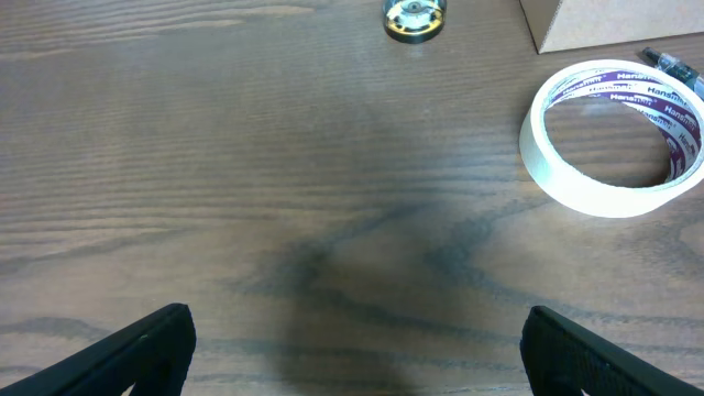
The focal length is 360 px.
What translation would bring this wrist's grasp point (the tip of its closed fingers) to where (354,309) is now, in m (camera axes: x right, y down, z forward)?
(0.001, 0.026, 0.098)

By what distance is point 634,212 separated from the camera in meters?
0.188

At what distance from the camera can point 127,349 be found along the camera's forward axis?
70 millimetres

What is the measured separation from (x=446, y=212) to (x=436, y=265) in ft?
0.104

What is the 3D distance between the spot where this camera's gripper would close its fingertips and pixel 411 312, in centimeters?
10.2

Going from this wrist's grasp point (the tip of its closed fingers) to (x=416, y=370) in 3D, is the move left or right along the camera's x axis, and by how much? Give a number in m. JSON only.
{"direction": "right", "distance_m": 0.032}

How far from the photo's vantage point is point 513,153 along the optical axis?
0.217m

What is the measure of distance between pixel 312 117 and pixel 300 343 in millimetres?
146

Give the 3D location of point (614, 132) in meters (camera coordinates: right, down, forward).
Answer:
(0.157, -0.040, 0.213)

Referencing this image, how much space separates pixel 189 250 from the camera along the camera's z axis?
22.1 cm

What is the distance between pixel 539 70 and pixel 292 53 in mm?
178

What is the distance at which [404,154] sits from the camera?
0.227m

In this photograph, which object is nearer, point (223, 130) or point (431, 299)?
point (431, 299)

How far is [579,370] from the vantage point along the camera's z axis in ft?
0.237

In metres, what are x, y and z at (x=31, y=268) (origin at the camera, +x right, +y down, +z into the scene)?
(-0.211, 0.046, 0.231)

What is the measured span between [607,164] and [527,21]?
121mm

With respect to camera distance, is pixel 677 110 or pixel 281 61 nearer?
pixel 677 110

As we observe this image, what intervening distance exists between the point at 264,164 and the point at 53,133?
0.181m

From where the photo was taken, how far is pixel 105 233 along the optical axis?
9.20 inches

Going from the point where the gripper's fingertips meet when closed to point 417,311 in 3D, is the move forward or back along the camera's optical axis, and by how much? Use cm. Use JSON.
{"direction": "forward", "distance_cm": 9.4}

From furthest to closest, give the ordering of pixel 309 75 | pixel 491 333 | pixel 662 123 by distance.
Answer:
pixel 309 75 > pixel 662 123 > pixel 491 333

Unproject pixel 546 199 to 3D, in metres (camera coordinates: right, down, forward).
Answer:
(0.109, 0.001, 0.203)

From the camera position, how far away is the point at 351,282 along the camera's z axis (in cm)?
20.0

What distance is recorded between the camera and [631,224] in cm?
19.1

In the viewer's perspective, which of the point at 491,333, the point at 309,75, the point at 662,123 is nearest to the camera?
the point at 491,333

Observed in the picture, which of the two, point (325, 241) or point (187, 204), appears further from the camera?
point (187, 204)

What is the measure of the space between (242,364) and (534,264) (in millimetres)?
165
